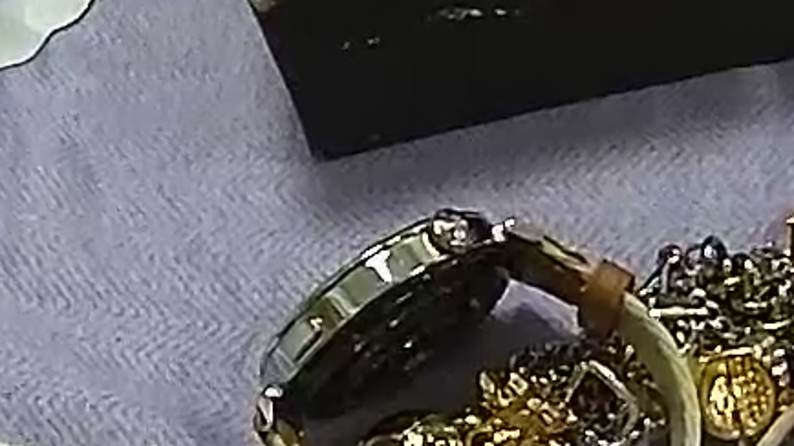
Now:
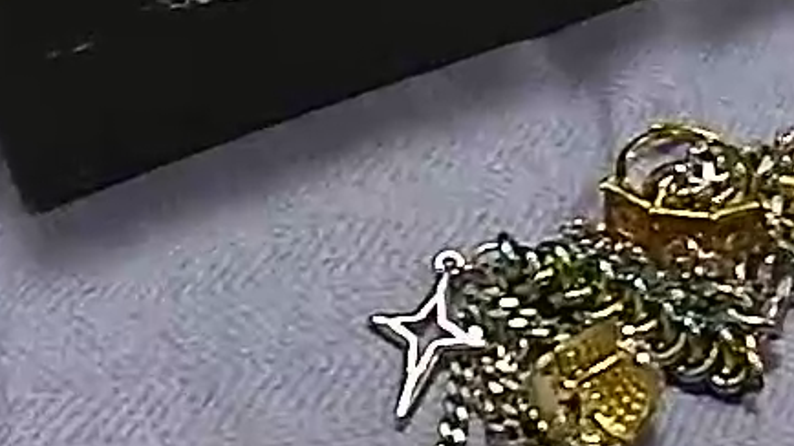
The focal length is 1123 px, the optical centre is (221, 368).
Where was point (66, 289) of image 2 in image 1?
[339, 239]
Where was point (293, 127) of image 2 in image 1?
[544, 120]
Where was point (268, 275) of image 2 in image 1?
hidden
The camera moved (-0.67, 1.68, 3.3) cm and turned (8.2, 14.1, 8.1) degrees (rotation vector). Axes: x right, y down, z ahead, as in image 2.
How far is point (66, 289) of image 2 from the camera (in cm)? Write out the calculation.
In image 1: (339, 239)
Lens distortion: small
With the camera's turn undone = (339, 239) rotated by (-8.2, -14.1, -8.1) degrees = (54, 405)
Parallax in y = 405 - 289 = 116 px
Pixels from centre = 405 - 368 = 37 px
Depth = (focal length * move down - pixels from centre * move ahead) / parallax = (1123 * 1.68 - 37 * 3.3) / 116 = (1886.64 - 122.1) / 116 = 1764.54 / 116 = 15.2 cm
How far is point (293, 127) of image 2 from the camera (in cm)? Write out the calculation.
In image 1: (544, 120)
Lens distortion: too large to triangulate
Depth ≈ 16.8 cm
